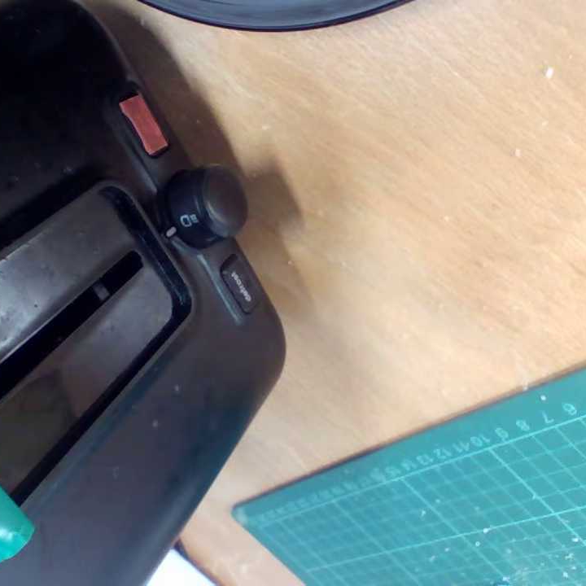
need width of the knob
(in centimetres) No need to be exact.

4

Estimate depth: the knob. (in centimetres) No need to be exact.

26

